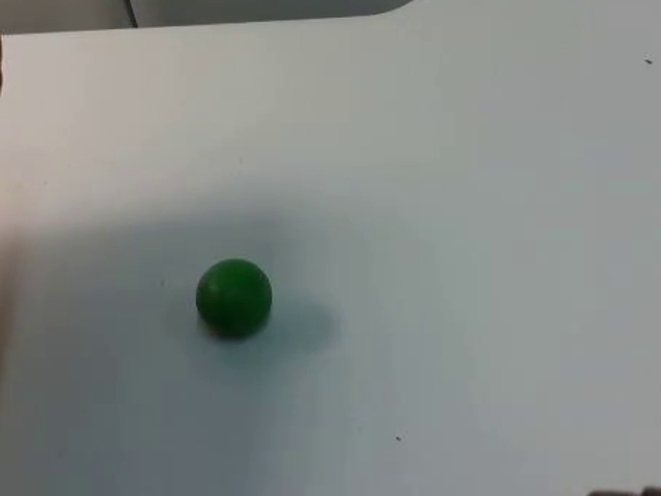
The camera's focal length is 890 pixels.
Input: If you measured straight from the ball at (x=234, y=296) to point (x=573, y=164) with a ruler, what would you get in mm? Digits only.
Output: 249
Input: How far off is point (x=268, y=466) from point (x=310, y=359) in mm? Digits only.
Output: 72
Input: Check which of point (x=573, y=164) and point (x=310, y=359) is farther from the camera.
Output: point (x=573, y=164)
Input: Quick sanity check: the ball at (x=234, y=296) more than 800 millimetres out from the camera?
Output: nope
Input: How far is point (x=48, y=246) to point (x=46, y=116) in mm? Digits only.
Output: 150
